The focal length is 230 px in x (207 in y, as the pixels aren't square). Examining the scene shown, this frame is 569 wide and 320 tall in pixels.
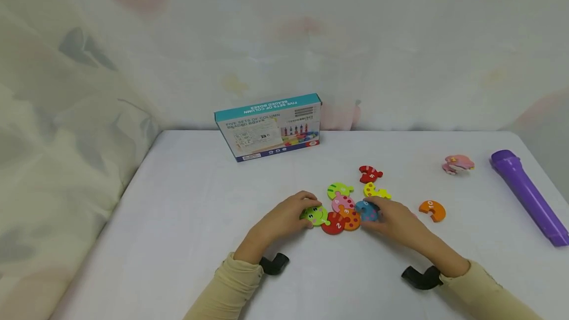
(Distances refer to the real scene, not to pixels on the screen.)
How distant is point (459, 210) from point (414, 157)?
0.169 metres

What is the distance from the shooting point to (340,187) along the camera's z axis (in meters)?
0.533

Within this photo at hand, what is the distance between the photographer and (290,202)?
0.460 meters

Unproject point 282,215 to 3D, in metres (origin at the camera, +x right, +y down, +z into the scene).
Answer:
(-0.003, 0.114, 0.434)

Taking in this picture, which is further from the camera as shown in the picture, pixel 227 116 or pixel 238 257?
pixel 227 116

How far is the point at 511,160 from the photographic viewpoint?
0.492 m

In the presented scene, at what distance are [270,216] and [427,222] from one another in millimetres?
329

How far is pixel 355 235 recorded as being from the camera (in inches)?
18.50

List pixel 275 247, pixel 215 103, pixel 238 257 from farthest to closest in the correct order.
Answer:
pixel 215 103 → pixel 275 247 → pixel 238 257

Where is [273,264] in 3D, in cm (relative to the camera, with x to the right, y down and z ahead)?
(-1.9, 20.7, 42.1)

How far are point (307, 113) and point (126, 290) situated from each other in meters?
0.513

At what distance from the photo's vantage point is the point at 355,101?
0.589 meters

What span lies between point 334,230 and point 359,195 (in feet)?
0.346

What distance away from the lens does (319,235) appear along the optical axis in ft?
1.553

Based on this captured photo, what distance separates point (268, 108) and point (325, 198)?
0.826 ft

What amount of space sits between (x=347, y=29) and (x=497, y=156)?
0.480m

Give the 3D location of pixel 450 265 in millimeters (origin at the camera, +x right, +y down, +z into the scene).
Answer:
(245, 174, 327)

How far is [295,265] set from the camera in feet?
1.444

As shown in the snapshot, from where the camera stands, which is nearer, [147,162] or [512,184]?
[512,184]

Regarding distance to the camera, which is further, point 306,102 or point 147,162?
point 147,162

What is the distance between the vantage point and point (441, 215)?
46.7cm

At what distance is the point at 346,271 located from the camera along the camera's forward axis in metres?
0.426

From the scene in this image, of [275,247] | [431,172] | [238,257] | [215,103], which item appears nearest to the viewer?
[238,257]
